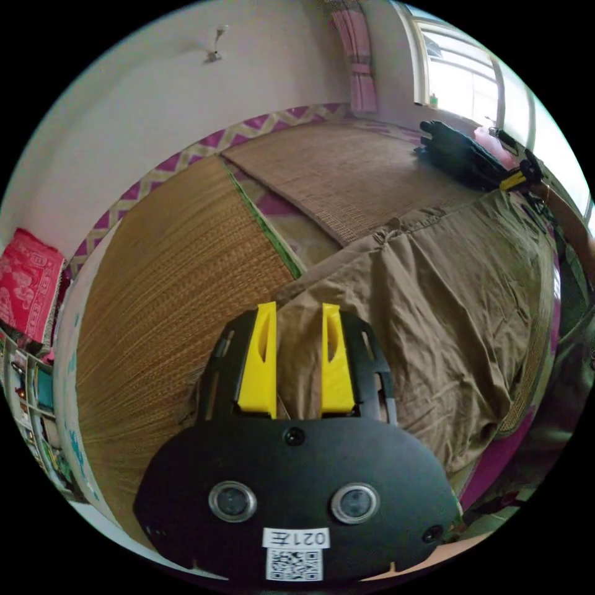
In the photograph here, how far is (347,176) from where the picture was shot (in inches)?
17.82

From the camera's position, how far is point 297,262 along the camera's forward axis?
307mm

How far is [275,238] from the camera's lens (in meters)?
0.336

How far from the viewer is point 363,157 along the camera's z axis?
53.2 centimetres

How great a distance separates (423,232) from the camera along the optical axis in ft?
0.914

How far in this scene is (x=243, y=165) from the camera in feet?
2.182

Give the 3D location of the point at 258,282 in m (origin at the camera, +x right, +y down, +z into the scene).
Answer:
(-0.074, -0.034, 0.294)

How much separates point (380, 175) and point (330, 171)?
16.9 cm

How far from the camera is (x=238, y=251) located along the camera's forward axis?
338mm

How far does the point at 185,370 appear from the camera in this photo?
0.786ft

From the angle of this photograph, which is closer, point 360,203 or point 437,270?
point 437,270

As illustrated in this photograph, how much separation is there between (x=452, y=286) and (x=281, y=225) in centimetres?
36.3

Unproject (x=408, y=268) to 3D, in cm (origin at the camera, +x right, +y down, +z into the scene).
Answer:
(16.8, -5.4, 24.3)

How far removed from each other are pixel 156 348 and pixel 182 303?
0.107 m

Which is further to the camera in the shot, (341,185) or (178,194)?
(178,194)

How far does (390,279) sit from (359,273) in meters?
0.045

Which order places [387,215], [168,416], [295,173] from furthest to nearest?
1. [295,173]
2. [387,215]
3. [168,416]

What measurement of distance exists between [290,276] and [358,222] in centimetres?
19.7

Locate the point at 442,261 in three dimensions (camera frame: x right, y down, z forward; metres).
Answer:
(0.252, -0.074, 0.248)

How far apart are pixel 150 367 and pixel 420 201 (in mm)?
724

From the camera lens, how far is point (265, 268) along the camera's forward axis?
0.306 metres

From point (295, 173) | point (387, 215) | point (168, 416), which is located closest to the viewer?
point (168, 416)

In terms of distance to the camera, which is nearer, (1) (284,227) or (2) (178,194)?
(1) (284,227)
